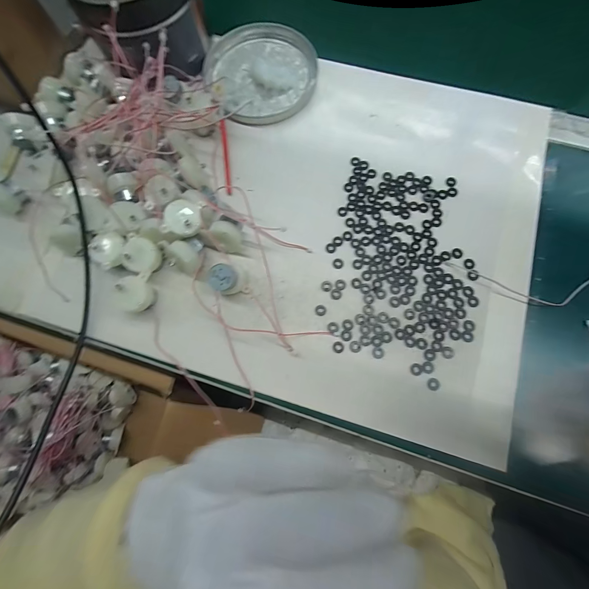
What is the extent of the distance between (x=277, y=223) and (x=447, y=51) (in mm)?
893

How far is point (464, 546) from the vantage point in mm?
290

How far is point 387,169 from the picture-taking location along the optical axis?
294 mm

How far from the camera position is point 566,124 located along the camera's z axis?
0.976ft

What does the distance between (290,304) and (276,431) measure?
0.217 metres

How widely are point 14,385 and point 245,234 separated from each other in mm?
444

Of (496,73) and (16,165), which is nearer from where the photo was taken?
(16,165)

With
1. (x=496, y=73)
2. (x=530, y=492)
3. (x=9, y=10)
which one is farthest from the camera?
(x=496, y=73)

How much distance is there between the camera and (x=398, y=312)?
0.856 feet

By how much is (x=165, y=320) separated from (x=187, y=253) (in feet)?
0.222

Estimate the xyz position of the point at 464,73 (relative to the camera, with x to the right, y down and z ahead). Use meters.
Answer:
(0.482, -0.625, 0.775)

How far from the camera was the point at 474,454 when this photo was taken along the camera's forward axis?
23.3 centimetres

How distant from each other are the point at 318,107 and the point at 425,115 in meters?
0.120

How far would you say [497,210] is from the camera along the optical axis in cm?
27.9

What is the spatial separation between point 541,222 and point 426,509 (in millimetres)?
321

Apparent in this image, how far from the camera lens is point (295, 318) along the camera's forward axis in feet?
0.863

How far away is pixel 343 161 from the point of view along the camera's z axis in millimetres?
299

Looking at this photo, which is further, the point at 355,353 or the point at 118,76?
the point at 118,76

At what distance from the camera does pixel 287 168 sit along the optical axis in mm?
303

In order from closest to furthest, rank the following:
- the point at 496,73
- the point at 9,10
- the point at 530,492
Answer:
the point at 530,492 → the point at 9,10 → the point at 496,73

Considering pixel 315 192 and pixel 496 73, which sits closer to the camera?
pixel 315 192

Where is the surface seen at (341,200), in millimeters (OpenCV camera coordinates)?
(50, -99, 289)

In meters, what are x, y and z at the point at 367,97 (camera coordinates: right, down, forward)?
(0.082, -0.221, 0.308)
